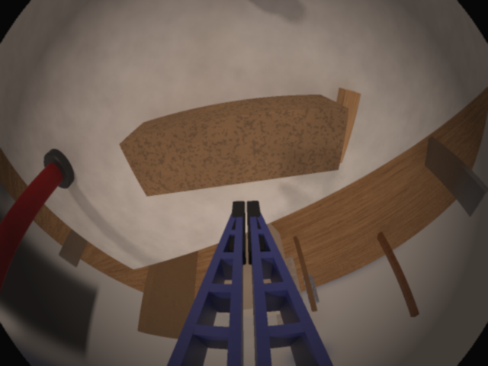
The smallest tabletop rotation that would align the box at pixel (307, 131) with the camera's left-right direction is 7°.
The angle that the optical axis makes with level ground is 51°.
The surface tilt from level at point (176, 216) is 0°.
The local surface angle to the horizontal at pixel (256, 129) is 0°.
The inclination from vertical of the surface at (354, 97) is 90°.
